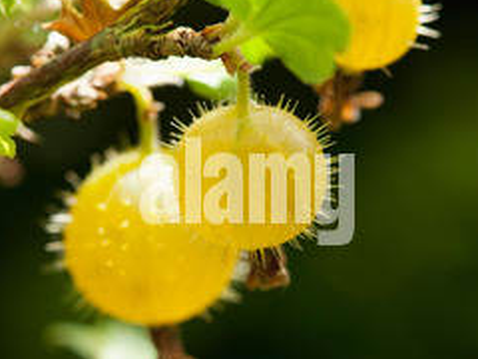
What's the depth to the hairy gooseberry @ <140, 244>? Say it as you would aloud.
nineteen centimetres
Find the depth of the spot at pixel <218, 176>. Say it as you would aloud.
sixteen centimetres
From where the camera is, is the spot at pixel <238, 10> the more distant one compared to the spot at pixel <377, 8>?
no
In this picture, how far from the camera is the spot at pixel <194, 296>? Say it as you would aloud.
nineteen centimetres
